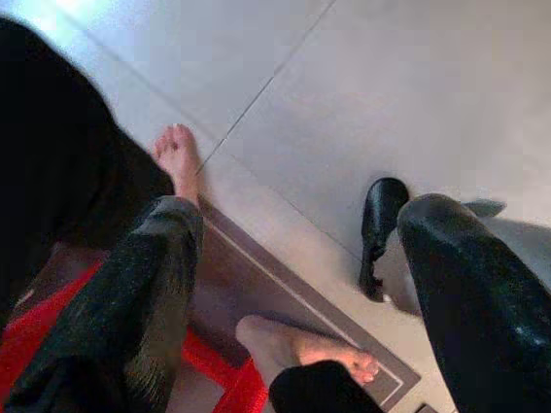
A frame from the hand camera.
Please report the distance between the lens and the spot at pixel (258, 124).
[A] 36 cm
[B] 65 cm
B
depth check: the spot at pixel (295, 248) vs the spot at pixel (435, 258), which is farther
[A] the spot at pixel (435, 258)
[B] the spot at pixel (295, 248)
B
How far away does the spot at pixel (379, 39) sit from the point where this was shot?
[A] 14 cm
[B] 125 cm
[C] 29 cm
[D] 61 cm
D
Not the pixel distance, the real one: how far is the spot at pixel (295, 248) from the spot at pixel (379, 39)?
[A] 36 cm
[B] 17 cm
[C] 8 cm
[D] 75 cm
A
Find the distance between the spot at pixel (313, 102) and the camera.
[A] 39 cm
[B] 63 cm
B
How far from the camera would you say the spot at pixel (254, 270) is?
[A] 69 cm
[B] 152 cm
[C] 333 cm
A
